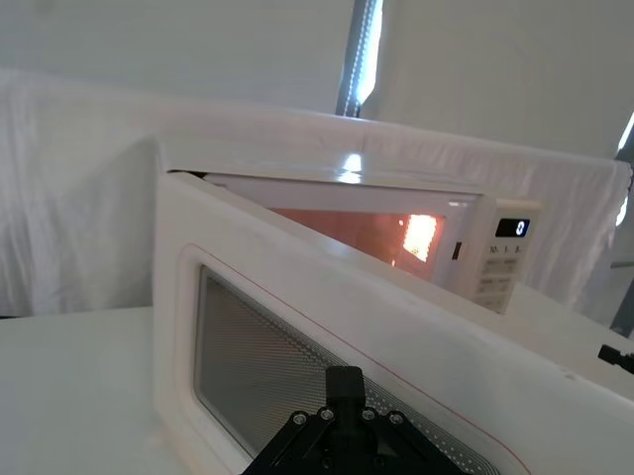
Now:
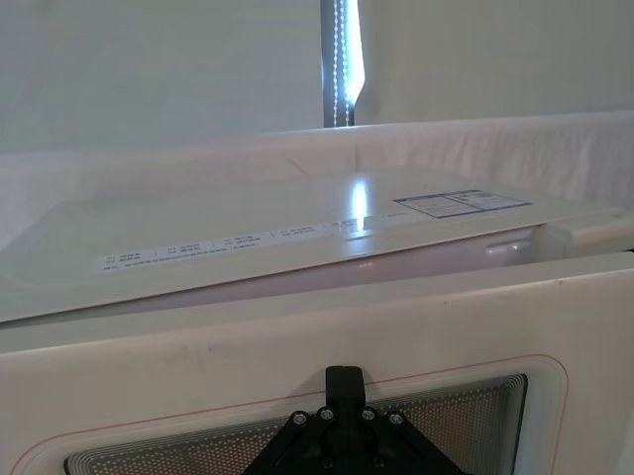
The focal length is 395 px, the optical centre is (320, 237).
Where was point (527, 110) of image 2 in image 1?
[493, 137]
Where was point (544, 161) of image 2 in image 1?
[497, 177]
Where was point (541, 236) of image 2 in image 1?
[480, 201]
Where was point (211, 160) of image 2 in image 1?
[263, 122]
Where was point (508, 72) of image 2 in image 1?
[484, 104]
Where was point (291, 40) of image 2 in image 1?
[324, 42]
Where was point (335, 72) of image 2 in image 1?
[352, 75]
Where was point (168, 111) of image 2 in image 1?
[219, 77]
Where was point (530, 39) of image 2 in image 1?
[505, 81]
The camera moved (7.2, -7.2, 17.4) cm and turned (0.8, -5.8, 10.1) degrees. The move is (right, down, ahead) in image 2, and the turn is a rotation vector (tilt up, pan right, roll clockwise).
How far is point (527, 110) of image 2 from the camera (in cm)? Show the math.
Same point in image 1: (493, 137)
Lens distortion: small
Corrected for the turn = (493, 137) rotated by (-0.8, 5.8, -10.1) degrees = (521, 104)
Parallax in x = 521 - 527 = -6 px, too small to triangulate
Estimated depth ≈ 89.9 cm
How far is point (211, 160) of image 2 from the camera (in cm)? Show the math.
Same point in image 1: (263, 122)
Lens distortion: small
Corrected for the turn = (263, 122) rotated by (-0.8, 5.8, -10.1) degrees = (285, 137)
Parallax in x = 285 - 211 = 74 px
Pixels from centre = 285 - 320 = -35 px
Depth = (focal length · move right - pixels from centre · move ahead) / parallax = (395 · 7.2 - (-35) · 17.4) / 74 = (2844 - (-609)) / 74 = 3453 / 74 = 46.7 cm
